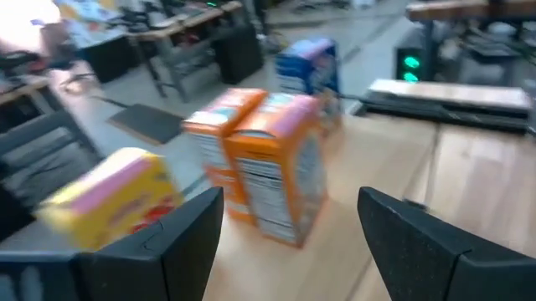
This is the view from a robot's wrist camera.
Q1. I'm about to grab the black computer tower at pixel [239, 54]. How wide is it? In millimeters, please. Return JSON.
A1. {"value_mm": 607}

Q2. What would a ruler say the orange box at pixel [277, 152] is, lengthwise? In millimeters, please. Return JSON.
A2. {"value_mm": 133}

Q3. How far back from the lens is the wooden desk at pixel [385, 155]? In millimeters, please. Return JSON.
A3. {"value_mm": 322}

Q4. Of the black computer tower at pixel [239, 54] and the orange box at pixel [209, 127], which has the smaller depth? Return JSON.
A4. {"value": "orange box"}

